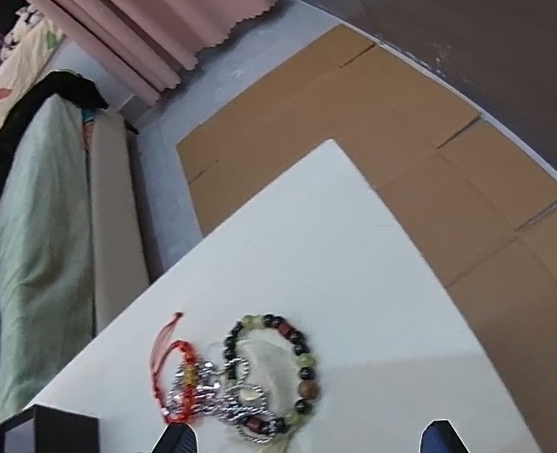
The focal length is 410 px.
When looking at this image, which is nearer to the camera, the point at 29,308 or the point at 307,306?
the point at 307,306

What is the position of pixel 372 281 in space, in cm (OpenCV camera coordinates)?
(4.7, 2.7, 20.1)

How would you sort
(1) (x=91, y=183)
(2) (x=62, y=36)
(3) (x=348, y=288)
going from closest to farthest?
(3) (x=348, y=288), (1) (x=91, y=183), (2) (x=62, y=36)

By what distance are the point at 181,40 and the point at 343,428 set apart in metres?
1.564

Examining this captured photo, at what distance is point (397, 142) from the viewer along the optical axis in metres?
0.830

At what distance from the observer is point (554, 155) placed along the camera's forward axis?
1.910 feet

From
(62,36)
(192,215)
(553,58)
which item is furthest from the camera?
(62,36)

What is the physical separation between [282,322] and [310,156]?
0.378 ft

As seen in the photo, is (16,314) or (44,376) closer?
(44,376)

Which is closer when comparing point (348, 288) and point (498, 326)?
point (348, 288)

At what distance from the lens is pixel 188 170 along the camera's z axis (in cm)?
121.8

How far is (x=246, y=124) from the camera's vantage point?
1173 millimetres

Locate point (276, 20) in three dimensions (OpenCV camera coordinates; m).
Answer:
(-0.019, -0.822, 1.474)

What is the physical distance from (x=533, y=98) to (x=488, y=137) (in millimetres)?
176

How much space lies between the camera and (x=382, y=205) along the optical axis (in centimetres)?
22.0

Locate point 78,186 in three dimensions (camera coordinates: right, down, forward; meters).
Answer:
(-0.467, -0.115, 0.884)

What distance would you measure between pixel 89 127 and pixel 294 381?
1.214 meters

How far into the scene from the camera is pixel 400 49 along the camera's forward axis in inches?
37.98

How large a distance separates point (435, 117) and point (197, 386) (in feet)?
2.544

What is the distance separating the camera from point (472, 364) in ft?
0.498

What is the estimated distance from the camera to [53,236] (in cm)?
69.2

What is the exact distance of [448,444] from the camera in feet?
0.281

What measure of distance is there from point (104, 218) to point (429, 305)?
85.8 centimetres
